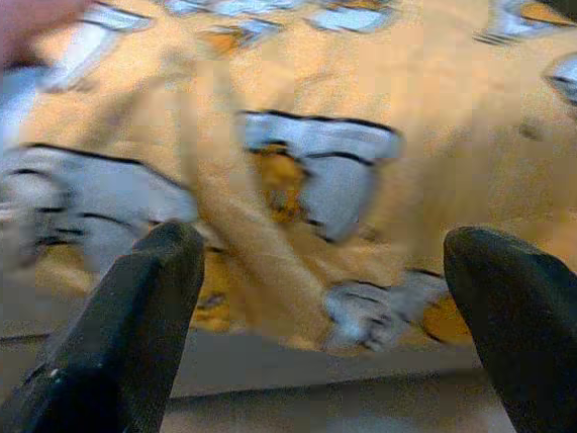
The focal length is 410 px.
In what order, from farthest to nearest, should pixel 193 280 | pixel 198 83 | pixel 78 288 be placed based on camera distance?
1. pixel 78 288
2. pixel 198 83
3. pixel 193 280

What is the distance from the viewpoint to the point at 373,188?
0.457m

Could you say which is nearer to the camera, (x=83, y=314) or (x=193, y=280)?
(x=83, y=314)

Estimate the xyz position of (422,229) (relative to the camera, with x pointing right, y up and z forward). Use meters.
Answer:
(0.159, -0.015, 0.483)

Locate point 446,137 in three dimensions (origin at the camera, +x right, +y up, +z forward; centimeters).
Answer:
(17.4, 8.8, 44.6)

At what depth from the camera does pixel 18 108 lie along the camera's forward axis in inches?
20.16

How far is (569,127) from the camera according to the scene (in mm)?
450

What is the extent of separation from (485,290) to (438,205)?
409mm

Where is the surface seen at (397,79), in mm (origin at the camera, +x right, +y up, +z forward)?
(128, 161, 473)

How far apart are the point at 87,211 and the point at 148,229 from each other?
0.236ft

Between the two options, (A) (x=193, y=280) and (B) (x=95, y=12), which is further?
(B) (x=95, y=12)

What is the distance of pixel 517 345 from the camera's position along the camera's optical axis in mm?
75

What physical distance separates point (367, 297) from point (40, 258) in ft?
1.304

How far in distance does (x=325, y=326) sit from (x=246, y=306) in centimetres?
11.2

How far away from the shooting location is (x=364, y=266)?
501 mm

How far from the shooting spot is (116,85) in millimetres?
443

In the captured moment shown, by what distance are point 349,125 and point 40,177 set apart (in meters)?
0.345

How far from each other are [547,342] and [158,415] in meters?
0.068

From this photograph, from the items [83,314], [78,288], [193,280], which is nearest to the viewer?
[83,314]

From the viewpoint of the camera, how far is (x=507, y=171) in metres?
0.463

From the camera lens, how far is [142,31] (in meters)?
0.494

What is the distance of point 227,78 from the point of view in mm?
452
